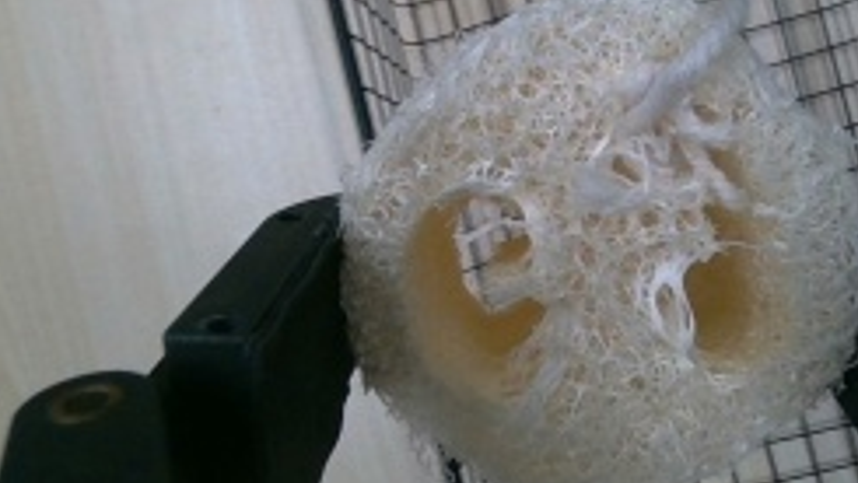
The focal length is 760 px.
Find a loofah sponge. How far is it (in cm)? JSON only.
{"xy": [604, 232], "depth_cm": 8.0}
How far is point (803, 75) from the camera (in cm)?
24.7
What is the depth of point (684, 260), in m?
0.08
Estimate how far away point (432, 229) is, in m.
0.08
